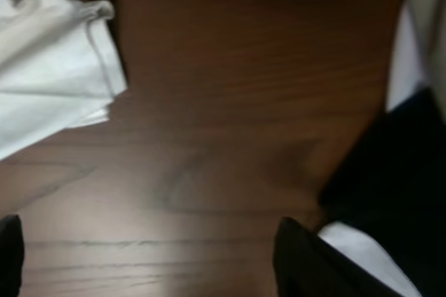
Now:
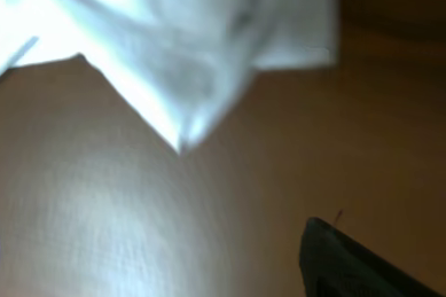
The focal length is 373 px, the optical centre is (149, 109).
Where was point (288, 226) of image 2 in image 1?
[162, 28]
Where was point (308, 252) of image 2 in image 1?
on the gripper
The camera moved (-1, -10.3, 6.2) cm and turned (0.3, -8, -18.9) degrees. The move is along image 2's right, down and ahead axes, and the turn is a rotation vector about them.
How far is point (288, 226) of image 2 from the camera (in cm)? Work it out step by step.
Same point in image 1: (162, 28)
Lens distortion: small
With the camera's turn undone = (162, 28) rotated by (-0.3, 8, 18.9) degrees = (240, 46)
Parallax in y = 46 - 226 = -180 px
Pixels from centre = 46 - 109 = -63 px
Depth = (focal length × move down - pixels from centre × move ahead) / parallax = (373 × (-10.3) - (-63) × 6.2) / (-180) = (-3841.9 - (-390.6)) / (-180) = -3451.3 / (-180) = 19.2 cm
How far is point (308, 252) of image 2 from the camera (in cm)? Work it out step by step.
Same point in image 1: it moves with the camera, so can't triangulate
Depth by eye ≈ 9.0 cm
